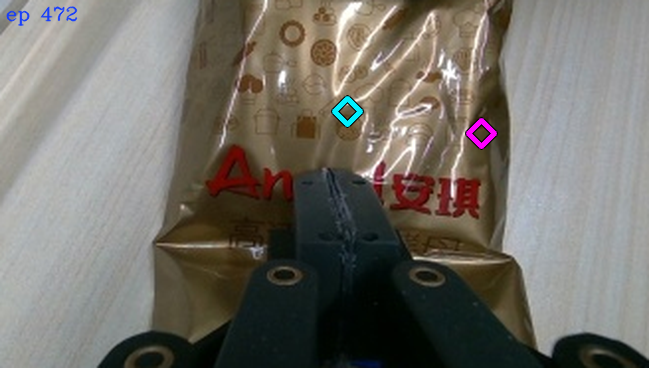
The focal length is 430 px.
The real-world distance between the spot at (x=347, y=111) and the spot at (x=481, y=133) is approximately 29 mm.
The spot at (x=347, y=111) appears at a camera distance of 93 mm.
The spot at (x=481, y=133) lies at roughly 95 mm from the camera.
